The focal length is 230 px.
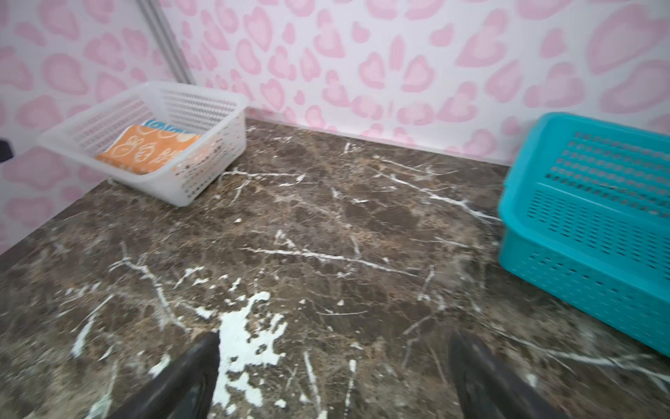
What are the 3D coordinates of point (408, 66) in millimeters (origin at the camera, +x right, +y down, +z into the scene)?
(141, -252, 442)

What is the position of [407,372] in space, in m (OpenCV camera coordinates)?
(0.083, 0.169, 0.261)

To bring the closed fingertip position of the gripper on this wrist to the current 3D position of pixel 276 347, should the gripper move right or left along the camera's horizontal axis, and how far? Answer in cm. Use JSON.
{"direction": "left", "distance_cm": 6.8}

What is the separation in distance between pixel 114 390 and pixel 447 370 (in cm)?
38.2

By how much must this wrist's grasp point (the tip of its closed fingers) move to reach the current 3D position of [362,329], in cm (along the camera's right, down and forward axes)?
(3.7, 8.9, 19.8)

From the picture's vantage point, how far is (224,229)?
16.11 inches

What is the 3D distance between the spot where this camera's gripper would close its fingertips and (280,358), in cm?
22.6

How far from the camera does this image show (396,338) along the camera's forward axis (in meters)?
0.28

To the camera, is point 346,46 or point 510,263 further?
point 346,46

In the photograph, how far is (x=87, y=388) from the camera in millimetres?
276

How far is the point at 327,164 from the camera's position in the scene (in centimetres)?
49.4

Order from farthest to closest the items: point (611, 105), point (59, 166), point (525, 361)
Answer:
1. point (59, 166)
2. point (611, 105)
3. point (525, 361)

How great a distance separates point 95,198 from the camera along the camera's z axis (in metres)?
0.49

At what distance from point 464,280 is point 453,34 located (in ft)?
1.20

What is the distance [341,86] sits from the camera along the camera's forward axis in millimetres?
518

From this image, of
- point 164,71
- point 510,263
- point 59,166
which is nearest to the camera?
point 510,263

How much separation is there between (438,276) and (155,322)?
1.286 ft

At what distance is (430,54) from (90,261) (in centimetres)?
66.9

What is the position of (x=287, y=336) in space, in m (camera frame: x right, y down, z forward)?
(-0.058, 0.149, 0.294)

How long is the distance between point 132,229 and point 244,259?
239 millimetres

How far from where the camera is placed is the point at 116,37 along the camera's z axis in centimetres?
53.7

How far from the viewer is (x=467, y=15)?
0.36 m

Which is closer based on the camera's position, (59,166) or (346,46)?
(346,46)

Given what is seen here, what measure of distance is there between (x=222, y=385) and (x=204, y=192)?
1.082ft

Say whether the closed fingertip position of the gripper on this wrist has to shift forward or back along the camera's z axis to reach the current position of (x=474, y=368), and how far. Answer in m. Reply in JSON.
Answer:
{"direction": "back", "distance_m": 0.019}

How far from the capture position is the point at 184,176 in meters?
0.40

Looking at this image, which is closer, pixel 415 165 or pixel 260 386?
pixel 260 386
